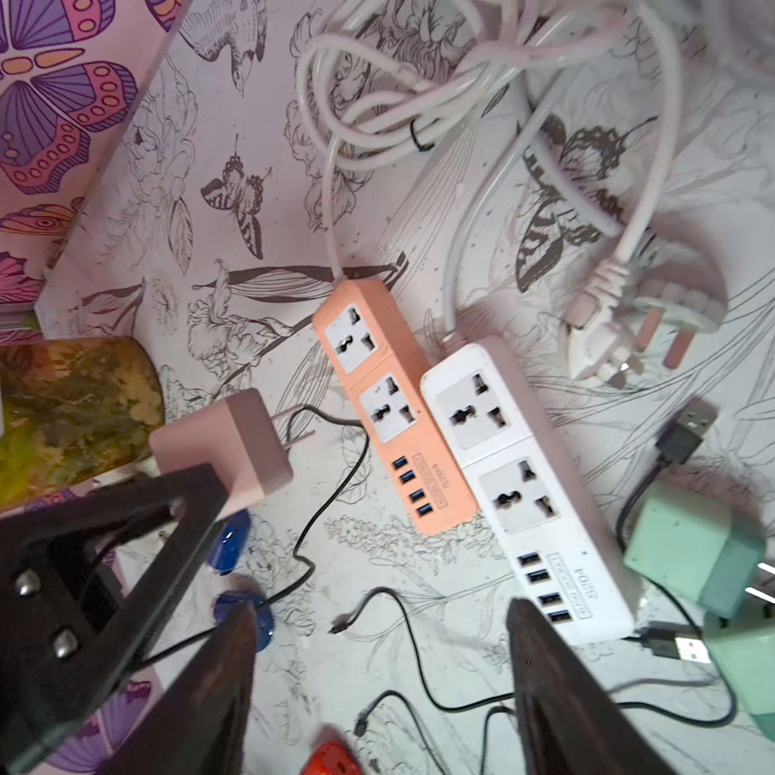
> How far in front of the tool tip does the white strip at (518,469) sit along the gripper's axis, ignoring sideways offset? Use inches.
5.0 in along the approach axis.
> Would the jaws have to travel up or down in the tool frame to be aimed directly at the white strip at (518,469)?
Move down.
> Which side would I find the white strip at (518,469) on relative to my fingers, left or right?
Right.
